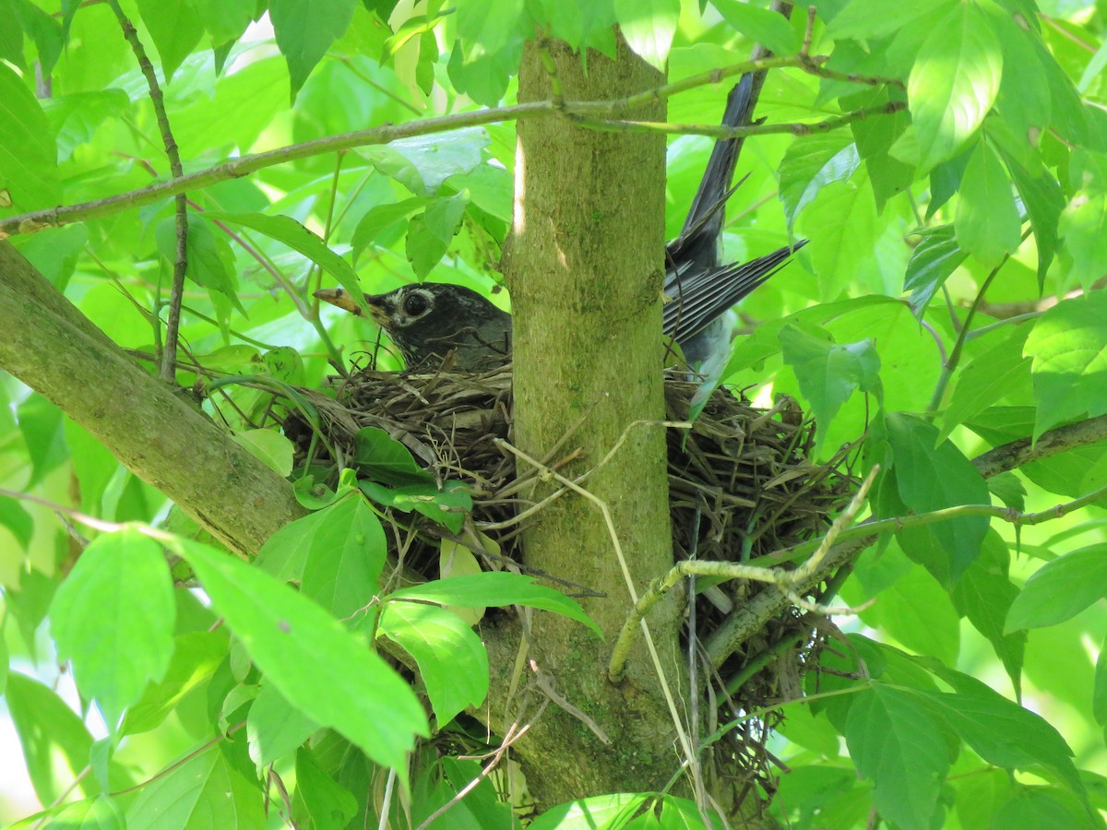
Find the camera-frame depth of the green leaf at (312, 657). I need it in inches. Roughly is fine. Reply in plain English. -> 21 inches.
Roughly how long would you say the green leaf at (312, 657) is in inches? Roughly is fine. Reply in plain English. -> Roughly 4 inches.
